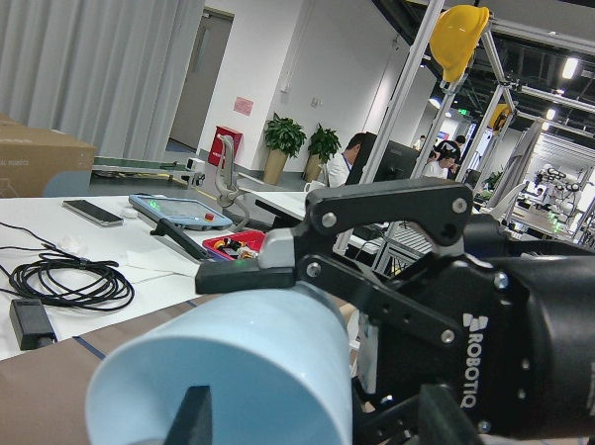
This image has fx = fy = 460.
The gripper needs to line up with the cup located at (269, 351); what side-to-side move does that take?
Left: 1.7 cm
Looking at this wrist-camera photo, should the end effector go up or down to be pointed right at the cup located at (269, 351)?
(A) down
(B) up
B
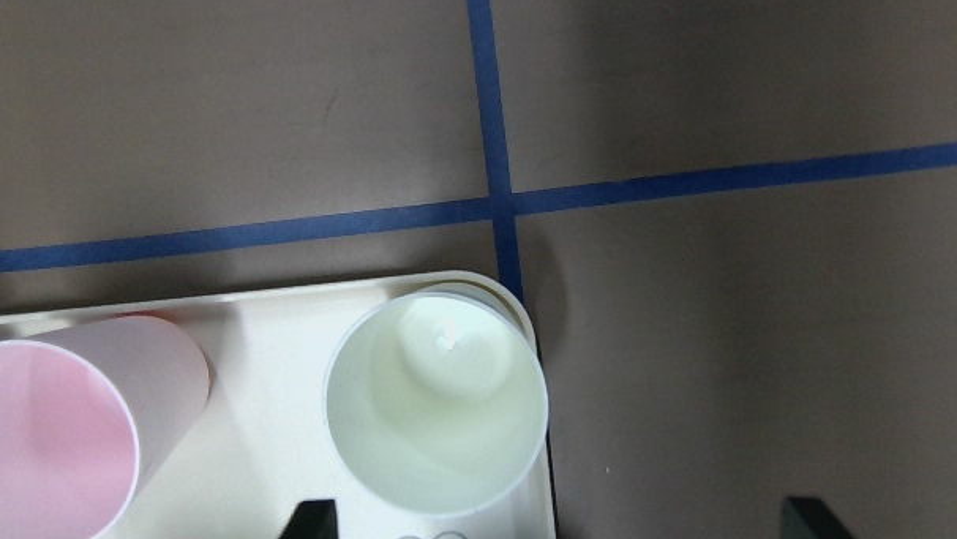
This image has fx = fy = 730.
The gripper needs to line up with the cup located at (79, 446); what side-to-side move does that take?
(A) left: 19.0 cm
(B) right: 19.0 cm
A
